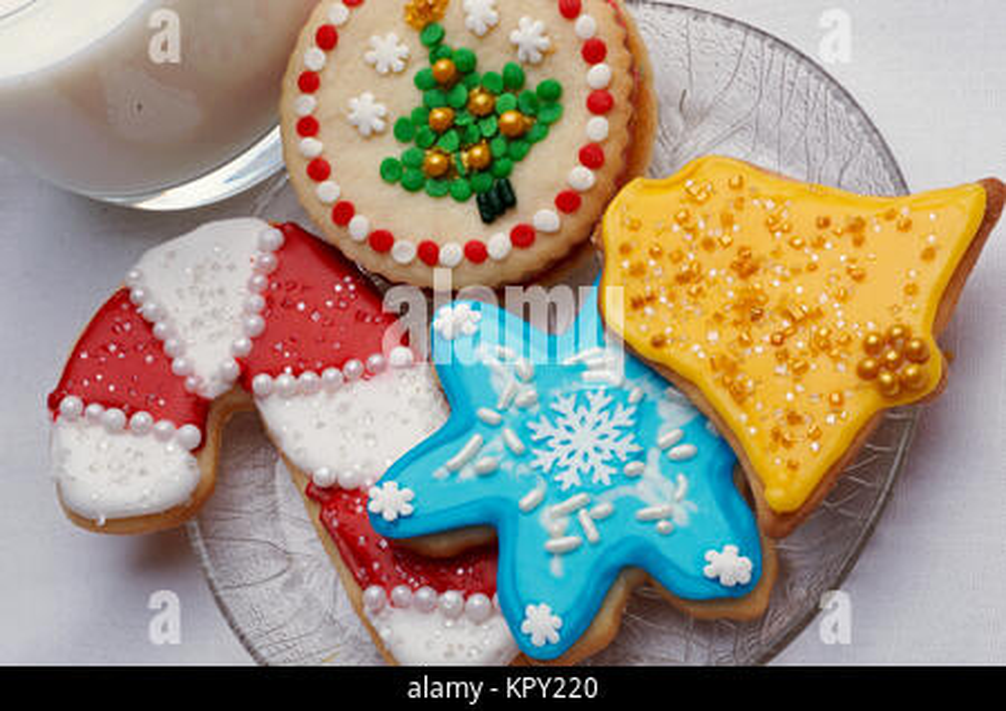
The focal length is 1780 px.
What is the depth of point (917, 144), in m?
0.331
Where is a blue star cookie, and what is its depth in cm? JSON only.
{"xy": [571, 472], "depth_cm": 29.8}
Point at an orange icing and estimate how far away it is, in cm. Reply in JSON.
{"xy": [785, 305], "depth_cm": 29.2}
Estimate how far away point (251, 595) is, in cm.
31.9
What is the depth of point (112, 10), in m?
0.300
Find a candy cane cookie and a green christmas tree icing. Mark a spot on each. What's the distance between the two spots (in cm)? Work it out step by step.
Candy cane cookie: at (305, 403), depth ≈ 31.7 cm
Green christmas tree icing: at (470, 128), depth ≈ 31.6 cm
Offset in the image plane ≈ 5.7 cm
Depth offset = 31.7 − 31.6 = 0.1 cm
Straight-line distance = √(offset in the image plane² + depth offset²) = √(5.7² + 0.1²) = 5.7 cm
